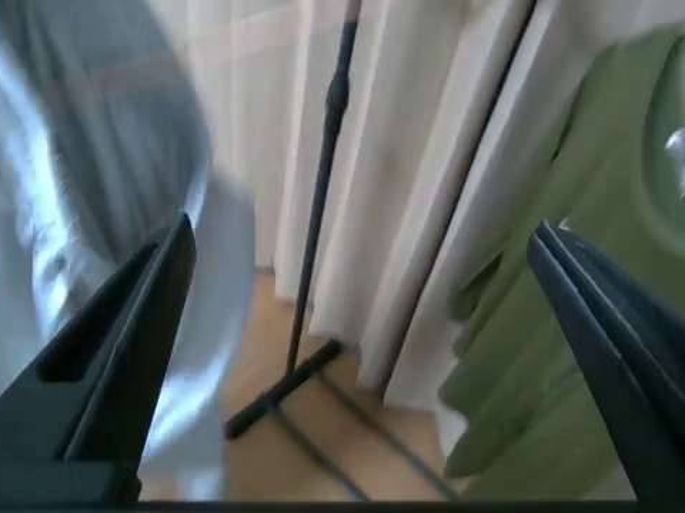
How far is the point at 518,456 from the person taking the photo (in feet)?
1.609

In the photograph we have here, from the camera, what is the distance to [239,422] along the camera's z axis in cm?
106.3

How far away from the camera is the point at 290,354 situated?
1.104 metres

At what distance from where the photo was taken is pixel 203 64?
106.4cm

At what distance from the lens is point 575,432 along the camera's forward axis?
1.361 feet

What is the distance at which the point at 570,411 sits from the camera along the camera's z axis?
418 mm

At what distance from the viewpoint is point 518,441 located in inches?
19.47

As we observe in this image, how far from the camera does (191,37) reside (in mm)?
1021

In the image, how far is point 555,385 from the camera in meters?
0.446
